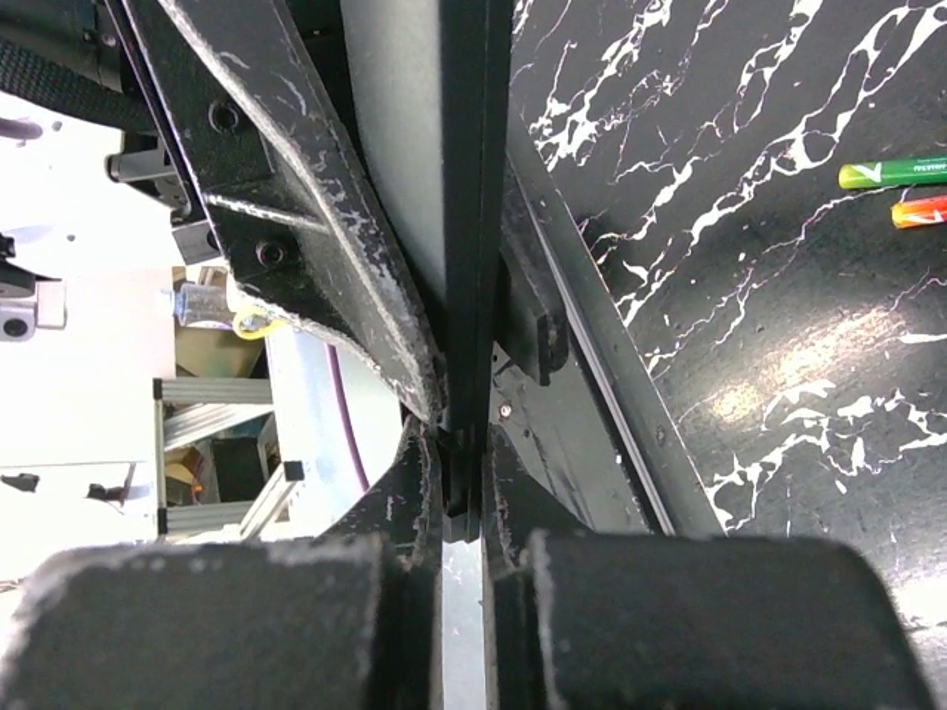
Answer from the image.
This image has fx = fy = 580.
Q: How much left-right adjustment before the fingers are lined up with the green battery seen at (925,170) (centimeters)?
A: Roughly 18.1 cm to the right for the green battery seen at (925,170).
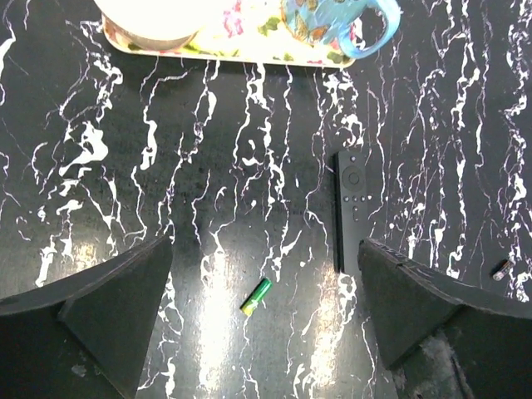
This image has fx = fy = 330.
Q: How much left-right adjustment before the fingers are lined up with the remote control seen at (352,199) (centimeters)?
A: Roughly 10.3 cm to the right for the remote control seen at (352,199).
